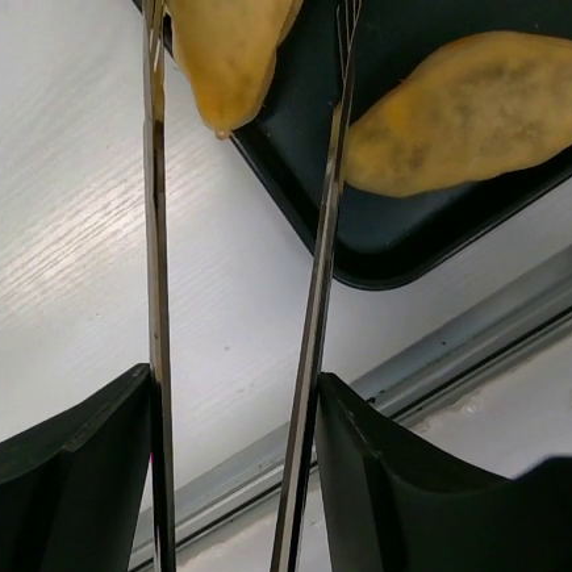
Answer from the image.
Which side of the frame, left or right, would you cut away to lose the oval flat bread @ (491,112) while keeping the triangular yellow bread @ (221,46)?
Right
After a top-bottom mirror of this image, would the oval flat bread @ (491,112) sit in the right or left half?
Right
